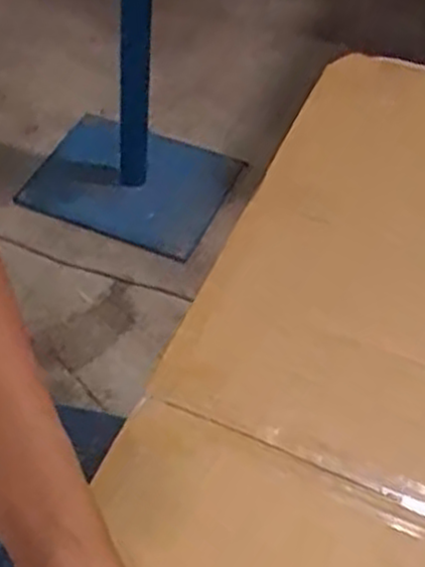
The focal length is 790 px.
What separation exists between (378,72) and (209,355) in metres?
0.467

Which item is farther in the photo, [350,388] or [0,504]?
[350,388]

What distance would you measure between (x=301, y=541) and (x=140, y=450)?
13.8 centimetres

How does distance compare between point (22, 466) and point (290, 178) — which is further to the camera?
point (290, 178)

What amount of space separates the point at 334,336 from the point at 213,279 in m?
0.117

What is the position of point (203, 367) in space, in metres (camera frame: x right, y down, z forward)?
(-0.008, 0.070, 0.674)

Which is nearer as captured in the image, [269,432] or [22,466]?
[22,466]

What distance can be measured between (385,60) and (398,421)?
1.659ft

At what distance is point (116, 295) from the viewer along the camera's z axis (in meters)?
1.650

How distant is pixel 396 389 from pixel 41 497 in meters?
0.367

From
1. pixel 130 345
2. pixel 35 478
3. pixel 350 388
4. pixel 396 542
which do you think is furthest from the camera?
pixel 130 345

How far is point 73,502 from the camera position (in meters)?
0.410

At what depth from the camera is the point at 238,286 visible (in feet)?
2.395

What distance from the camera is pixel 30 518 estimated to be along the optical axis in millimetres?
410

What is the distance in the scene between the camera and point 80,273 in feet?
5.472

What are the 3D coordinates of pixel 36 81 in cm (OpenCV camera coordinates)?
(-47.4, -54.5, 209.2)

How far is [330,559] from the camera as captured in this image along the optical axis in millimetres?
588

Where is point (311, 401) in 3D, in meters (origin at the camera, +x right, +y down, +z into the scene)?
(0.079, 0.096, 0.662)

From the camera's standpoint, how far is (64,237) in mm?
1727

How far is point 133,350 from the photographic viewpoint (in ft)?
5.213

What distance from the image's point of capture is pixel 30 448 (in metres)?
0.419

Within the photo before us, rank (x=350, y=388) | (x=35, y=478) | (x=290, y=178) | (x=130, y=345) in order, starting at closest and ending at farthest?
(x=35, y=478), (x=350, y=388), (x=290, y=178), (x=130, y=345)

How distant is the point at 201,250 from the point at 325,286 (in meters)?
1.089
